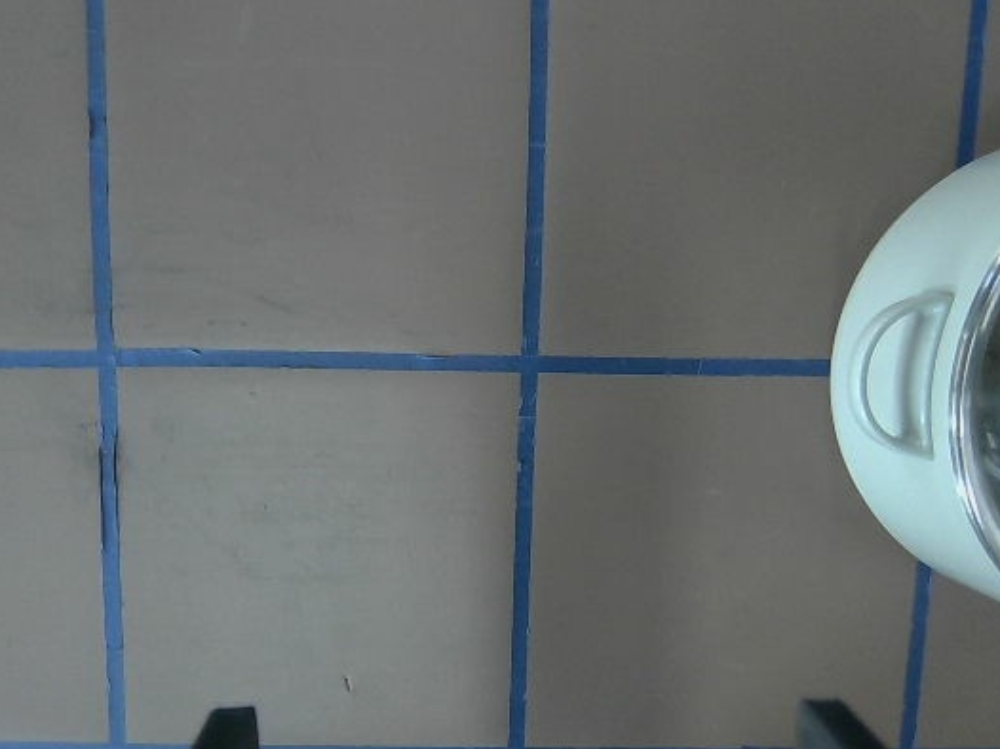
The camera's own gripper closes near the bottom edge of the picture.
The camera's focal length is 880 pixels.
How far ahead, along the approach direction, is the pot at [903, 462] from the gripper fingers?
26.2 cm
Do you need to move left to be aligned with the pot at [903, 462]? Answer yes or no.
no
